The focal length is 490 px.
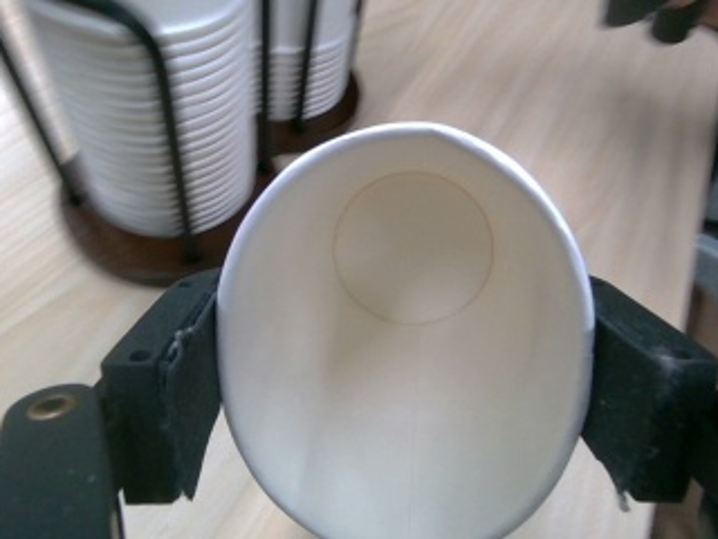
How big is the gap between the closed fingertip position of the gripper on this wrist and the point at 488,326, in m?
0.026

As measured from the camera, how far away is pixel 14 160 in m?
0.241

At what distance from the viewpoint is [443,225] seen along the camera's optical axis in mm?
124

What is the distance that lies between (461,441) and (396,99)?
0.892 ft

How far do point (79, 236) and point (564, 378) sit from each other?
0.680 feet

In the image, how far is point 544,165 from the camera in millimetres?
315

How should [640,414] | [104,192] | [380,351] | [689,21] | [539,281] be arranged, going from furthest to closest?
[689,21], [104,192], [380,351], [539,281], [640,414]

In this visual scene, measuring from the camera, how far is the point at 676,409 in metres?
0.068

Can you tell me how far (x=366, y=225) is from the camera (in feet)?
0.417

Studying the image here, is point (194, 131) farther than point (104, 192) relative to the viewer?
No

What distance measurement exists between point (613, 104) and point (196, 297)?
14.96 inches

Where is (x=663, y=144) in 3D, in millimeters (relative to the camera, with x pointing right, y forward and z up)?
(214, 350, 88)

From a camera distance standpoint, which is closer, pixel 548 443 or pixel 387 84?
pixel 548 443

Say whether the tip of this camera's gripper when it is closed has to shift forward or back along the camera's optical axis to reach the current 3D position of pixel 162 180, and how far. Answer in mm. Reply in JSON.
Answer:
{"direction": "forward", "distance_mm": 77}

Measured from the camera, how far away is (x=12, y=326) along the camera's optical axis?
19.6cm

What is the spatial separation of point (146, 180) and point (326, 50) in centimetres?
12.1

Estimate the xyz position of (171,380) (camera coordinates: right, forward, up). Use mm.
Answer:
(-27, 68, -16)

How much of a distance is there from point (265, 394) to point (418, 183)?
6.0cm

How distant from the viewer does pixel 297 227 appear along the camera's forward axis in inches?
3.85

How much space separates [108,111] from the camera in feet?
0.531

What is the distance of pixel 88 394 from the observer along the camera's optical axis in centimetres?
6.6

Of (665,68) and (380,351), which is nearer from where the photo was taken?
(380,351)

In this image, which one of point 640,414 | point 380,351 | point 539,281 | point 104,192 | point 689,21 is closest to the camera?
point 640,414

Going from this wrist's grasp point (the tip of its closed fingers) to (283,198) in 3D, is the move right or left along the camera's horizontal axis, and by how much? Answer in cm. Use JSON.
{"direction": "left", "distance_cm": 1.8}

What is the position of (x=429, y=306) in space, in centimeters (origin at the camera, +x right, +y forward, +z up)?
(1.9, 13.6, -1.0)

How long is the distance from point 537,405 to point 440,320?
0.045 meters

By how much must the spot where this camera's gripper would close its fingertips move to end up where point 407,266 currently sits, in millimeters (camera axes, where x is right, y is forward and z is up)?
(8, 18, 8)
